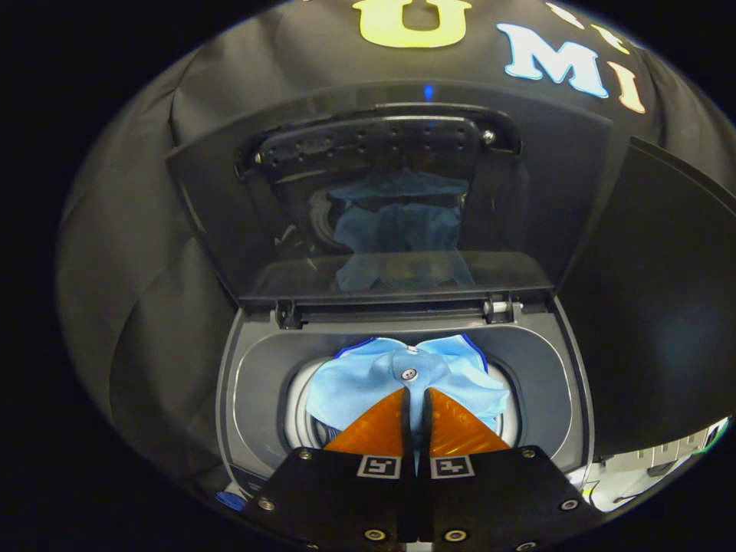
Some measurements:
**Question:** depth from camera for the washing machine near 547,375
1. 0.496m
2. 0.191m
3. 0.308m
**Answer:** 2

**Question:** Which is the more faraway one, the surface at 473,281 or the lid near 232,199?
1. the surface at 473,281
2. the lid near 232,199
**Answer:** 1

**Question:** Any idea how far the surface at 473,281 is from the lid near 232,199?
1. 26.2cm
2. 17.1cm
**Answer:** 1

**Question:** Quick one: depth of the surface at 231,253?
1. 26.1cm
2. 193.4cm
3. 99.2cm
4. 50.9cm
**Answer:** 1

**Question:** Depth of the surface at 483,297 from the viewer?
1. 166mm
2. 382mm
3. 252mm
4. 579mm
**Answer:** 3

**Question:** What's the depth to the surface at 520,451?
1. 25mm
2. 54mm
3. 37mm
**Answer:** 2

